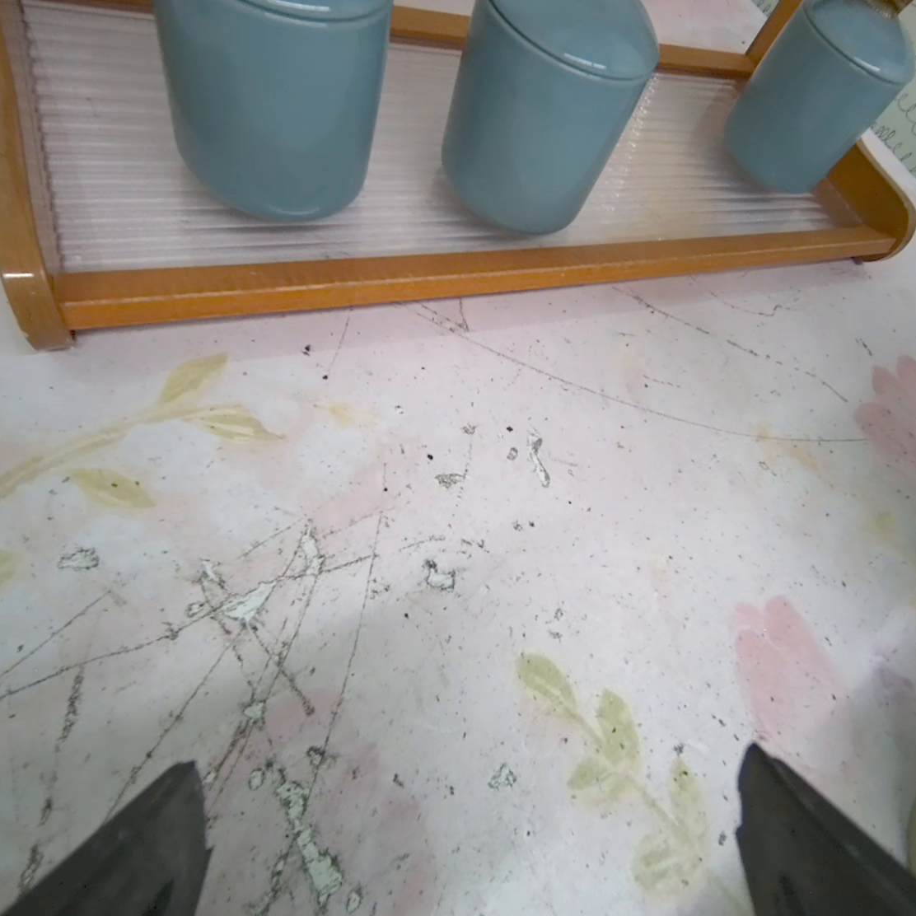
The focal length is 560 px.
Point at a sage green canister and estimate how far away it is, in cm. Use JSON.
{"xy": [269, 67], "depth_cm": 17.2}
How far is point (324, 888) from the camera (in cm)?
15.2
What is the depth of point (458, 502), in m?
0.21
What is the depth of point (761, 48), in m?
0.42
